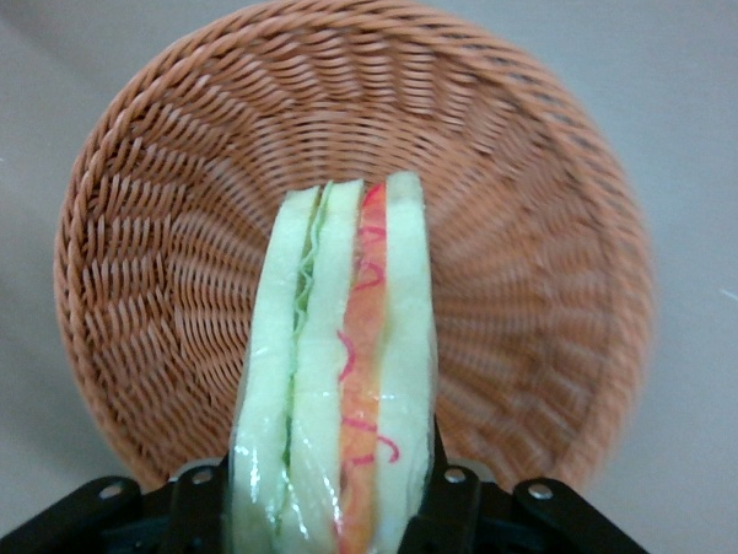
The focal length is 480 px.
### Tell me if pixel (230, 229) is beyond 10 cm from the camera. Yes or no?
yes

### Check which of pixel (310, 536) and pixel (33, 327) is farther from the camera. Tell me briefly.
For pixel (310, 536) versus pixel (33, 327), the deeper object is pixel (33, 327).

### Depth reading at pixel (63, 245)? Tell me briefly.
The range from the camera to pixel (63, 245) is 24.4 cm.

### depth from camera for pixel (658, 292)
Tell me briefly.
From the viewpoint of this photo, pixel (658, 292) is 25.8 cm away.

